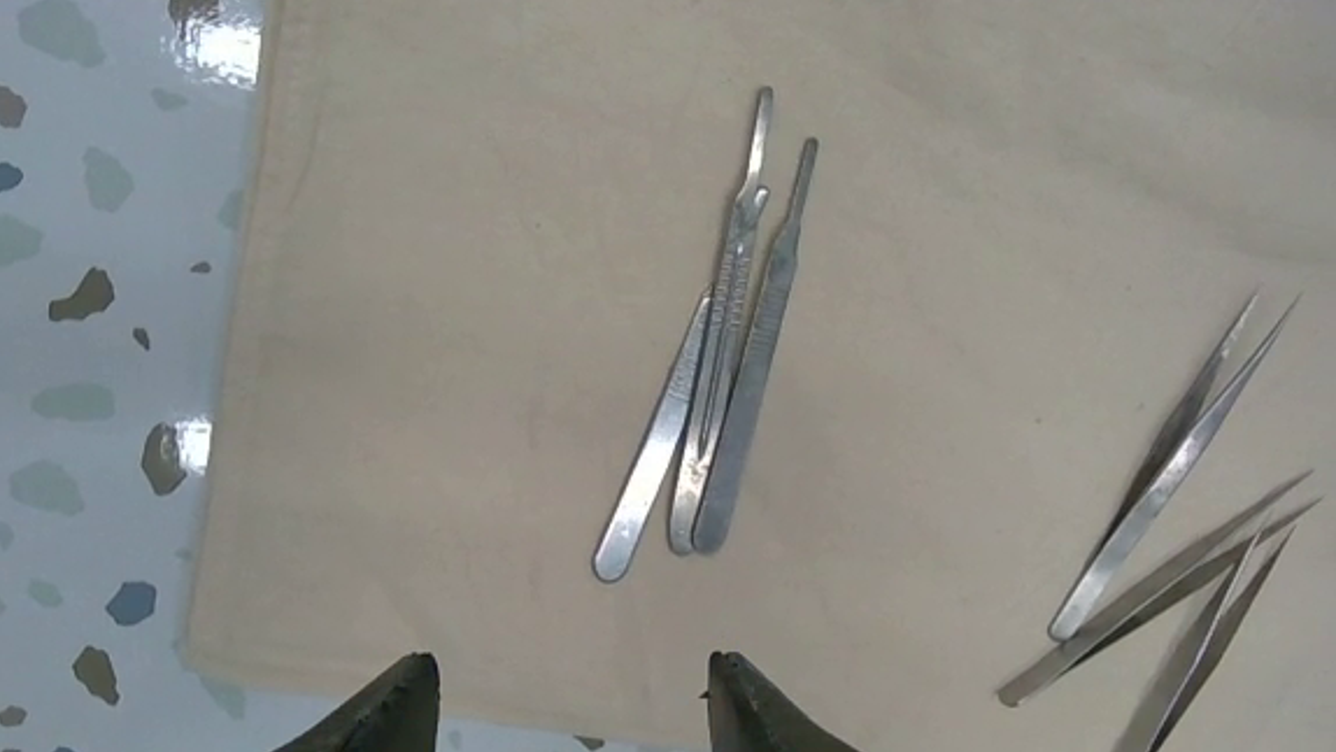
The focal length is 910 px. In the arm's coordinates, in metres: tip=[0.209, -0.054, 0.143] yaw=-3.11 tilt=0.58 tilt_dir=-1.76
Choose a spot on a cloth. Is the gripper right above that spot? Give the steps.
Cloth: pixel (1088, 145)
Where the gripper would land: (531, 476)
Gap right in the image ≈ 0.167 m
Gap up in the image ≈ 0.098 m
Image right, in the arm's axes = (cos(yaw), sin(yaw)) = (cos(-3.11), sin(-3.11)) = (-1.000, -0.032)
Image up, in the arm's axes = (-sin(yaw), cos(yaw)) = (0.032, -1.000)
Move = gap right × image right + gap up × image up = 0.167 × (-1.000, -0.032) + 0.098 × (0.032, -1.000) = (-0.164, -0.103) m
Goal = tip + move = (0.209, -0.054) + (-0.164, -0.103) = (0.045, -0.157) m
Distance to move = √((-0.164)² + (-0.103)²) = 0.194 m
Lined up (within 0.02 m)? 0.194 ≥ 0.02, so no
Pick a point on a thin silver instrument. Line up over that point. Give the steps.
Thin silver instrument: pixel (720, 492)
Where the gripper would land: (531, 476)
Gap right in the image ≈ 0.058 m
Gap up in the image ≈ -0.007 m
Image right, in the arm's axes = (cos(yaw), sin(yaw)) = (cos(-3.11), sin(-3.11)) = (-1.000, -0.032)
Image up, in the arm's axes = (-sin(yaw), cos(yaw)) = (0.032, -1.000)
Move = gap right × image right + gap up × image up = 0.058 × (-1.000, -0.032) + (-0.007) × (0.032, -1.000) = (-0.058, 0.005) m
Goal = tip + move = (0.209, -0.054) + (-0.058, 0.005) = (0.151, -0.049) m
Distance to move = √((-0.058)² + 0.005²) = 0.058 m
Lined up before the move (within 0.02 m)? 0.058 ≥ 0.02, so no
